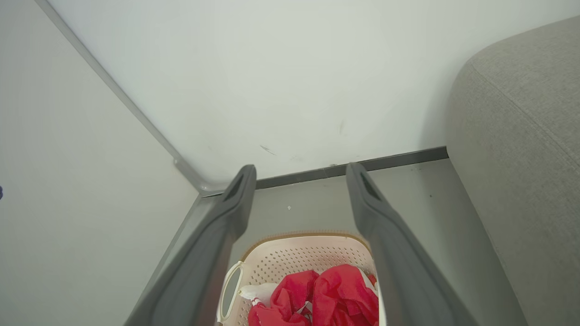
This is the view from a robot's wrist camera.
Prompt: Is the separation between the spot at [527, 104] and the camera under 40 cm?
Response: yep

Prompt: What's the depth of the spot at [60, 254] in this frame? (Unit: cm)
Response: The camera is 49.3 cm from the spot at [60, 254].

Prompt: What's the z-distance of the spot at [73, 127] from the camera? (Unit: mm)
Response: Roughly 593 mm from the viewpoint.

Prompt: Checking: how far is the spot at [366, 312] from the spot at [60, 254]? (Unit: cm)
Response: Looks like 69.1 cm.

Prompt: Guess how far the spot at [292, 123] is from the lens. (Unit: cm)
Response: The depth is 65.6 cm.

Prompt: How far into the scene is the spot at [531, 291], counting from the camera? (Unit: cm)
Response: Somewhere near 24.2 cm.

